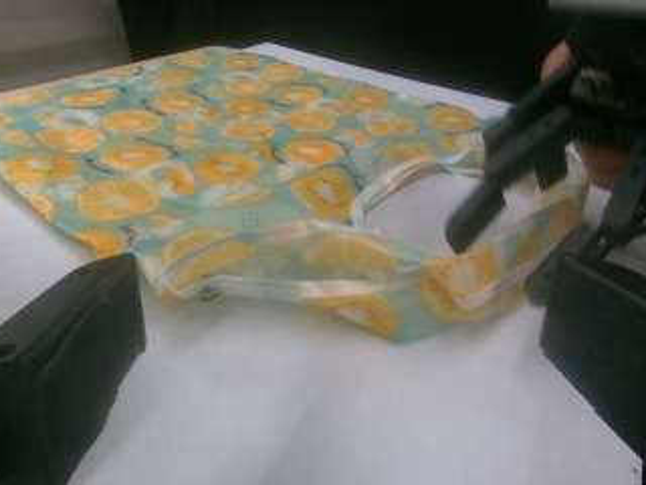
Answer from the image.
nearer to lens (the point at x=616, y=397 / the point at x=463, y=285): The point at x=616, y=397.
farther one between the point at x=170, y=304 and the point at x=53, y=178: The point at x=53, y=178.
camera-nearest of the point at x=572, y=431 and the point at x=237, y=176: The point at x=572, y=431.
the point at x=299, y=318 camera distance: 0.22 metres.
